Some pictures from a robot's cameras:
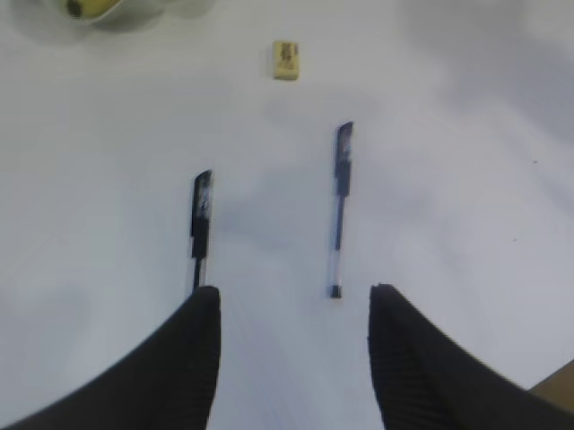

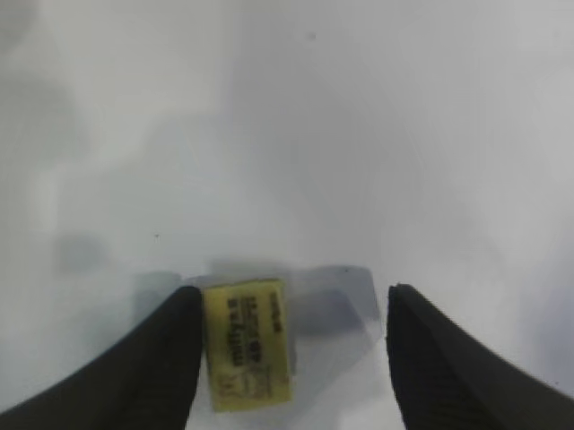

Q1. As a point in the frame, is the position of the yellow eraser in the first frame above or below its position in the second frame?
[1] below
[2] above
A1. 2

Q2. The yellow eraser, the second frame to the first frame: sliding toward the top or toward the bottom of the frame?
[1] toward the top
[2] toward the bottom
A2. 1

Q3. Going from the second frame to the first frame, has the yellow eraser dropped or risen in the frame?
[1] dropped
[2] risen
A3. 2

